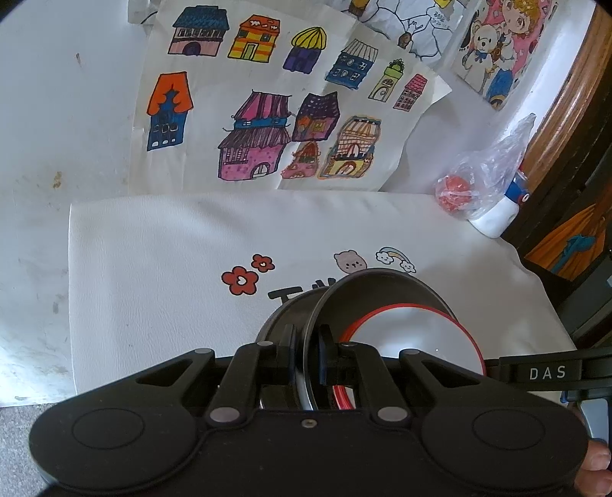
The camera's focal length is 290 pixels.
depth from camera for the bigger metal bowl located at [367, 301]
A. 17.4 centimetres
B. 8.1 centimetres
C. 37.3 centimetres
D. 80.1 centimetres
A
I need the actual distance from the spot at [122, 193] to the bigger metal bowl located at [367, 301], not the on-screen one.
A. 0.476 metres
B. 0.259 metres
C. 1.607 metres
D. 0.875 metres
B
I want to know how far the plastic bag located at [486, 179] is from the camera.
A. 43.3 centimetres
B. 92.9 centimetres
A
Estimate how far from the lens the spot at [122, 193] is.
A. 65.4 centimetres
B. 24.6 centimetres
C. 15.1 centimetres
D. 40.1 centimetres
B
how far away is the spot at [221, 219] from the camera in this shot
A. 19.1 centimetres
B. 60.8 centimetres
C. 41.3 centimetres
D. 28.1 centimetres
D
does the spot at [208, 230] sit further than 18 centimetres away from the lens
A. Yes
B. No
A
